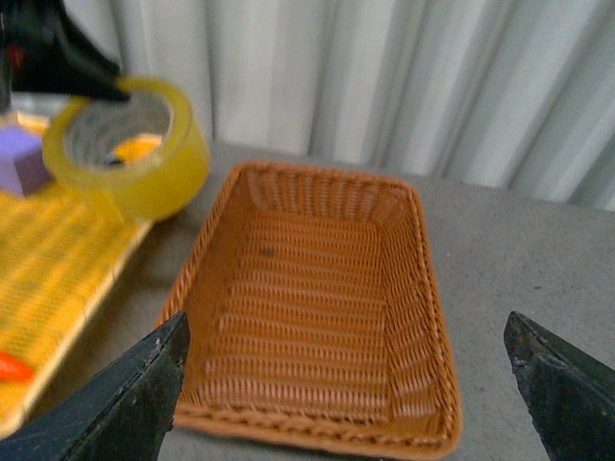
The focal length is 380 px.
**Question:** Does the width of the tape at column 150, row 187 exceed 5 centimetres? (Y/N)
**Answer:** Y.

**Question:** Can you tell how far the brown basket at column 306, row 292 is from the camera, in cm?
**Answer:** 41.8 centimetres.

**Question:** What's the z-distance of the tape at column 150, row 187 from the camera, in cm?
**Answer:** 27.9 centimetres.

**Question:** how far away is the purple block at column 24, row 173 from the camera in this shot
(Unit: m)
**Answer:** 0.469 metres.

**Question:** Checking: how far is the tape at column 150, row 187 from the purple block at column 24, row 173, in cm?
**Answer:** 30.5 centimetres.

